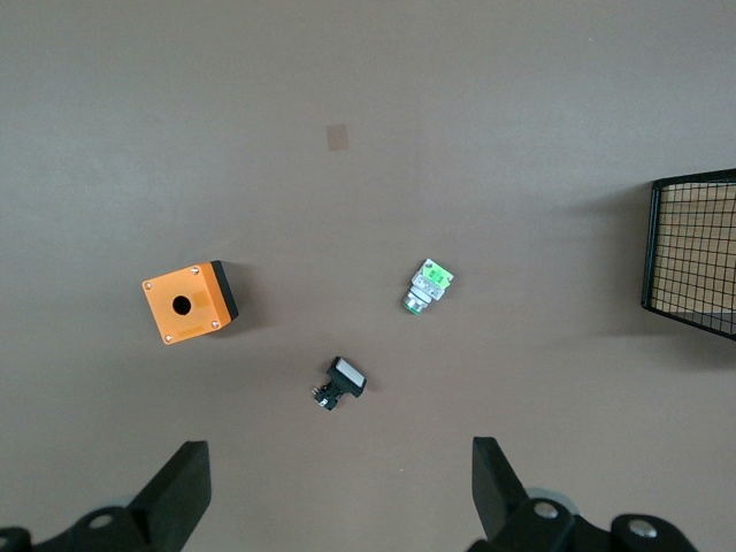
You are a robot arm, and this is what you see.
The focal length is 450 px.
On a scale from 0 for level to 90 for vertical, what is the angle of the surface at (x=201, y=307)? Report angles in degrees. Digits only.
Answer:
1
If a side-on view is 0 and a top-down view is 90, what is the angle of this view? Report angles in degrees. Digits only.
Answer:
82
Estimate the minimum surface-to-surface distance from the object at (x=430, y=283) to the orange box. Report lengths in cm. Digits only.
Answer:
19.9
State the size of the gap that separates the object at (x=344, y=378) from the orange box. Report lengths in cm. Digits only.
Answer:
12.7
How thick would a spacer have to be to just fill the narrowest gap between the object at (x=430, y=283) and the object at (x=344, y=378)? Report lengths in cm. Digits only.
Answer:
10.0
